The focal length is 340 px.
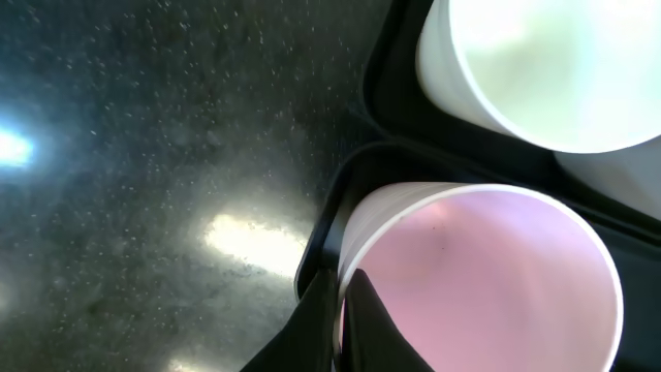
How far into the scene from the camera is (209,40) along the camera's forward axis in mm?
171

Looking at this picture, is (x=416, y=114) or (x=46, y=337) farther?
(x=46, y=337)

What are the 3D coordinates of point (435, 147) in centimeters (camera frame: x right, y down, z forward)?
(5.8, -2.1, 17.3)

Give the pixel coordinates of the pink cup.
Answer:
[485, 279]

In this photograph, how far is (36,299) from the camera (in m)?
0.196

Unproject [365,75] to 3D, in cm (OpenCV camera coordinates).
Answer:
(2.1, -5.7, 17.1)

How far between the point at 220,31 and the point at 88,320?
0.602ft

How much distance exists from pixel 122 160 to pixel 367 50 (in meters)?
0.144

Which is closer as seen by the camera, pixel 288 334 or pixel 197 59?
pixel 288 334

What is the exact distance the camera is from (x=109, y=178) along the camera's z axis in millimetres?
184

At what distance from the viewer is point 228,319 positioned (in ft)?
0.638

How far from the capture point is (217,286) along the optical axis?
0.192 metres

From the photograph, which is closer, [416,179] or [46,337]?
[416,179]

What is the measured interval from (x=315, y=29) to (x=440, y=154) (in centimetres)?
9.0

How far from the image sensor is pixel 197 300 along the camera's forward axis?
0.193 metres

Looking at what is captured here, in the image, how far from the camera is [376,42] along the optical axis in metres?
0.168

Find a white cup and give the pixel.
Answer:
[537,62]

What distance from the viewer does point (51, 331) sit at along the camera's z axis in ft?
0.653

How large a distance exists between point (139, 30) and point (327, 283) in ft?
0.546
